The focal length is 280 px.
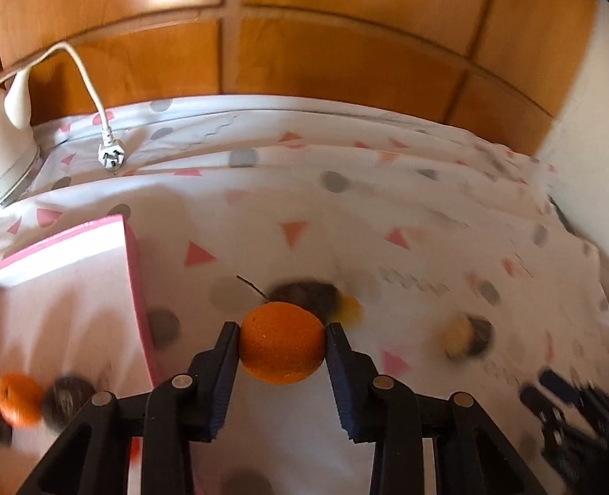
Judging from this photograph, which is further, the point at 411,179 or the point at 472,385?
the point at 411,179

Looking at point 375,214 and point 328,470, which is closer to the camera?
point 328,470

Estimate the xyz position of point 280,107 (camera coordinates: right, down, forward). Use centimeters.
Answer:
(-3.0, -19.3, 34.1)

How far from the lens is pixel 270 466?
12.2cm

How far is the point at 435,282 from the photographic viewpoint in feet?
0.768

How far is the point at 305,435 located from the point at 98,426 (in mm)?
129

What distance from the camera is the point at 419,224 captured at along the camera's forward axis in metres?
0.277

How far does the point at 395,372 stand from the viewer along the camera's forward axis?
0.576 feet

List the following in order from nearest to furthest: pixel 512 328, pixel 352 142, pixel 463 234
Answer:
1. pixel 512 328
2. pixel 463 234
3. pixel 352 142

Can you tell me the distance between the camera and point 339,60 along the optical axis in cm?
32.3

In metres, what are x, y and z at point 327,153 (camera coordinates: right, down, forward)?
(0.026, -0.101, 0.283)

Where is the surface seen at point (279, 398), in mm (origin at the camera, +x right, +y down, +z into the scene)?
(-14, 93, 150)

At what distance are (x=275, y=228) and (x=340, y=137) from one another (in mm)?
181

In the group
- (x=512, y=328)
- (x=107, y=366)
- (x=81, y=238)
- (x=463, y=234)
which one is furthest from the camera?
(x=463, y=234)

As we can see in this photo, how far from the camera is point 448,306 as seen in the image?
221 mm

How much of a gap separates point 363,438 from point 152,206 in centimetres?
23.8

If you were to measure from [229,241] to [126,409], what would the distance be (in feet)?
0.554

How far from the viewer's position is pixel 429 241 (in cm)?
26.6

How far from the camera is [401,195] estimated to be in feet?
0.981

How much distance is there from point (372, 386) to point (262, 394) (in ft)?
0.337

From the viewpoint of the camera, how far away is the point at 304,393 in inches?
6.10

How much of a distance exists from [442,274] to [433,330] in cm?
6.3

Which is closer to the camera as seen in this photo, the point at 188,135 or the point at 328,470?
the point at 328,470
